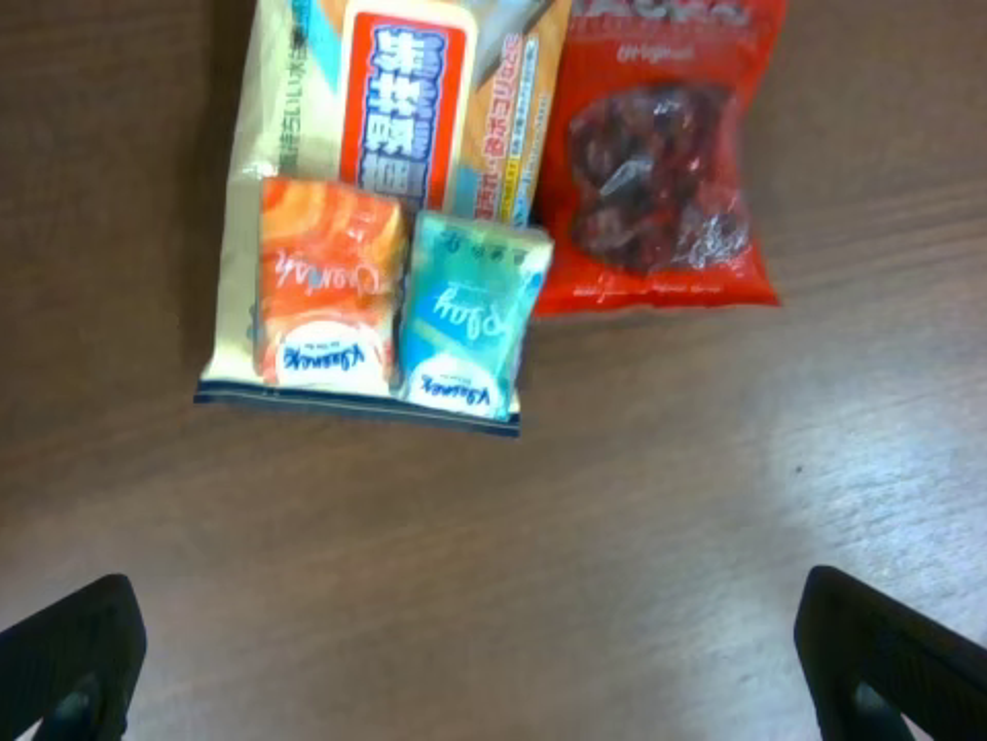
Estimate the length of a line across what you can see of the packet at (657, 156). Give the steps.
Real span: about 7.8 cm
Edges: (546, 154), (738, 159)
Span in the image = sqrt((738 - 546)^2 + (159 - 154)^2) = 192 px
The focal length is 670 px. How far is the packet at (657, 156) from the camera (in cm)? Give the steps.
Depth = focal length * real span / span in the image = 670 * 7.8 / 192 = 27.2 cm
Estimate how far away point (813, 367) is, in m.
0.334
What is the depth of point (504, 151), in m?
0.265
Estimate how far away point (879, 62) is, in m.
0.321
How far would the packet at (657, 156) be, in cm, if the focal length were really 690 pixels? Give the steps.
Depth = focal length * real span / span in the image = 690 * 7.8 / 192 = 28.0 cm
